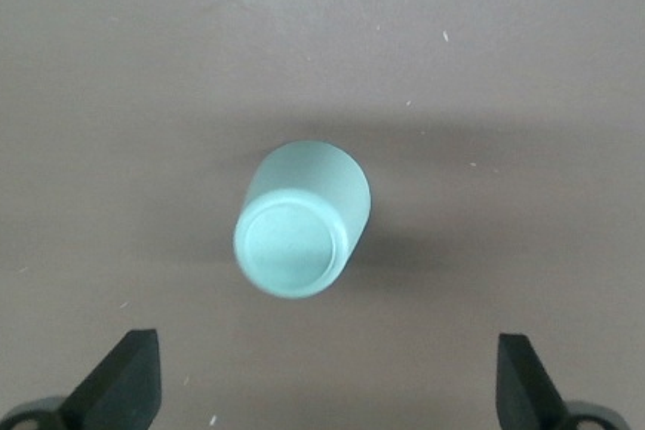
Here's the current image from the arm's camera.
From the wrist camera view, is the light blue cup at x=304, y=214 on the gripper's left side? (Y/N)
Y
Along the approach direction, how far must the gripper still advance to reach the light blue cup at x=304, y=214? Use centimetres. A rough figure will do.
11
